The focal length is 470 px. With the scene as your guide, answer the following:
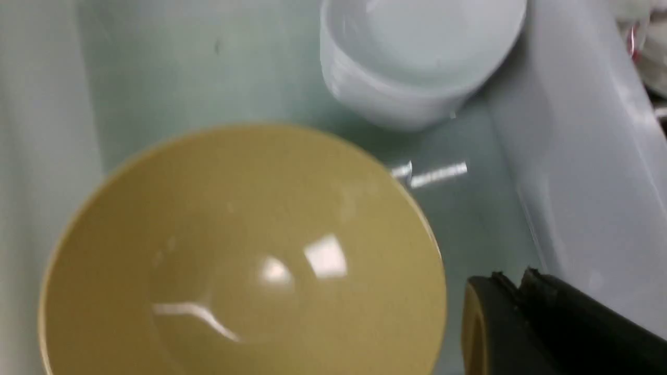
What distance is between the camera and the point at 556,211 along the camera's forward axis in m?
0.363

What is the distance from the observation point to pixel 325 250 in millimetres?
343

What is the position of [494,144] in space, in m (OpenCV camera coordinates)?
(0.141, -0.043, 0.419)

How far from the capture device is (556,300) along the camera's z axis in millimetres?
101

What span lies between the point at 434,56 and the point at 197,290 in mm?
233

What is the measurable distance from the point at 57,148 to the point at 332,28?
0.245 metres

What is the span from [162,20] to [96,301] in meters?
0.285

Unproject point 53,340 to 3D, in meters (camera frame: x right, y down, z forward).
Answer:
(-0.145, 0.076, 0.244)

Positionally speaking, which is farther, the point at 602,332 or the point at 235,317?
the point at 235,317

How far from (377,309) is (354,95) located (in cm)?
16.5

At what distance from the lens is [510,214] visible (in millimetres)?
407

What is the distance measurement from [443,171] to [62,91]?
13.17 inches

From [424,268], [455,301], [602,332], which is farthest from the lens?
[455,301]

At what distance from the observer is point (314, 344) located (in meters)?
0.327

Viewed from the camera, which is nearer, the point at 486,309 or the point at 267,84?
the point at 486,309

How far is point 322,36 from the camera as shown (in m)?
0.339

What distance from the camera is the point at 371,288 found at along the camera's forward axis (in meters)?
0.322

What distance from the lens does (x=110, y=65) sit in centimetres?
43.2

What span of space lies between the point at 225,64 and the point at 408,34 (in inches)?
7.18

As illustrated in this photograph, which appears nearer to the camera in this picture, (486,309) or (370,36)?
(486,309)

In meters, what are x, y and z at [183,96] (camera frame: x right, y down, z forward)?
(-0.138, -0.088, 0.428)

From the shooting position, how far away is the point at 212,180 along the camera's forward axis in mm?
314

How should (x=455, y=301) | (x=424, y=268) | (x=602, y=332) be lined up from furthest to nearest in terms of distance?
1. (x=455, y=301)
2. (x=424, y=268)
3. (x=602, y=332)
